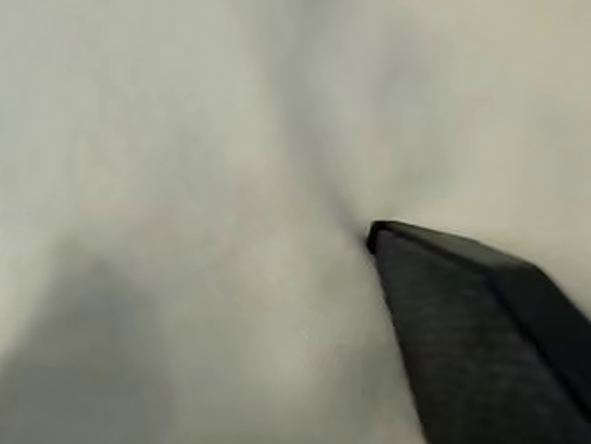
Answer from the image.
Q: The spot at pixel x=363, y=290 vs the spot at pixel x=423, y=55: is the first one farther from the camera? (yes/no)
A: no
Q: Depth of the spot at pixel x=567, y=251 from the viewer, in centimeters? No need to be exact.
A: 10 centimetres
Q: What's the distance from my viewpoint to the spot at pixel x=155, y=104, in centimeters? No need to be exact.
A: 11 centimetres
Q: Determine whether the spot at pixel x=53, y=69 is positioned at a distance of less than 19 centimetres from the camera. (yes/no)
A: yes
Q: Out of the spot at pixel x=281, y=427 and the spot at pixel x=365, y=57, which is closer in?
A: the spot at pixel x=281, y=427
